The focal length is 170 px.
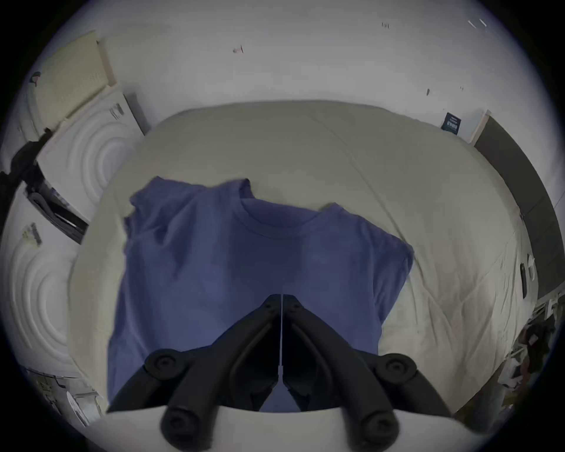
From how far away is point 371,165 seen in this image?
0.34 metres

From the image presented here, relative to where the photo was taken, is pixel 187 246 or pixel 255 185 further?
pixel 255 185

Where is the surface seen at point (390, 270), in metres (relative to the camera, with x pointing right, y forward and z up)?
(0.162, 0.213, -0.067)

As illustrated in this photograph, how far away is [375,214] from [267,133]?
34.4cm

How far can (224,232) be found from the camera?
0.805 feet

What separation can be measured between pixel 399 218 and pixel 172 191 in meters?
0.46

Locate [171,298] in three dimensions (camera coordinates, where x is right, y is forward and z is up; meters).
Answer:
(-0.172, 0.205, -0.112)

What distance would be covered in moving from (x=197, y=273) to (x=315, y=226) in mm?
195

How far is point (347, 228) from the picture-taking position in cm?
25.0

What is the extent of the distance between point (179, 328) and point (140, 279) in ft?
0.36

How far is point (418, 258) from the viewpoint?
22.2 cm

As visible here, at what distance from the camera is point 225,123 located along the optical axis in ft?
1.54

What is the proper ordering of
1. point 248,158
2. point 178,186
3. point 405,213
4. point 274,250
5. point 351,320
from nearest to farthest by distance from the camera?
point 351,320 → point 274,250 → point 405,213 → point 178,186 → point 248,158

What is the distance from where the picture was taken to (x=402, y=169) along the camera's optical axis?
0.34 meters

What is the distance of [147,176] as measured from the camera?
34.9 centimetres

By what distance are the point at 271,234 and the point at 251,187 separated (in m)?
0.11

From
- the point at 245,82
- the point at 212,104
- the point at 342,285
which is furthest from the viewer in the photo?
the point at 212,104

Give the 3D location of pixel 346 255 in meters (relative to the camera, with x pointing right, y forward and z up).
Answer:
(0.093, 0.229, -0.043)

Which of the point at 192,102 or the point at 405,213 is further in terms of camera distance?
the point at 192,102

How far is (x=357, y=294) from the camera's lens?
203 mm

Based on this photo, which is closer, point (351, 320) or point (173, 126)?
point (351, 320)

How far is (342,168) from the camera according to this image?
1.078 feet

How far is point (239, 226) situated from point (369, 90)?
0.88 meters
